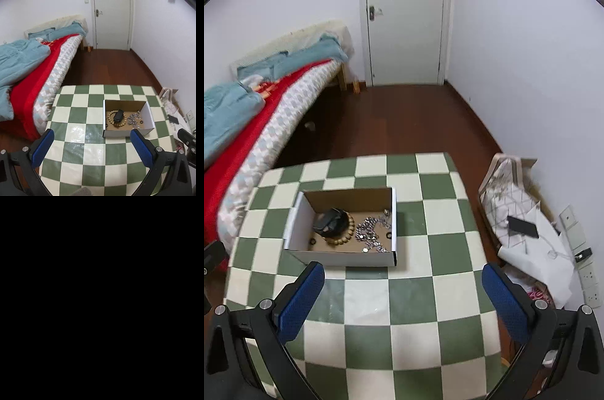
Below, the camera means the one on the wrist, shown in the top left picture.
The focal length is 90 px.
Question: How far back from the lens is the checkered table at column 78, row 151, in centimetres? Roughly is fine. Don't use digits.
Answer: twenty-eight centimetres

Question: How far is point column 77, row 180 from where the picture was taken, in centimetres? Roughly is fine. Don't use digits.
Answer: twenty-one centimetres

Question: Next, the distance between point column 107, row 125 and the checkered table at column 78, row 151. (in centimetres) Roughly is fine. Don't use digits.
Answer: fifteen centimetres

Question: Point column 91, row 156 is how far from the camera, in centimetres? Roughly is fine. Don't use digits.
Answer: twenty-seven centimetres

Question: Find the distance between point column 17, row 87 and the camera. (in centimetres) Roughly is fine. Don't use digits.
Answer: forty-two centimetres

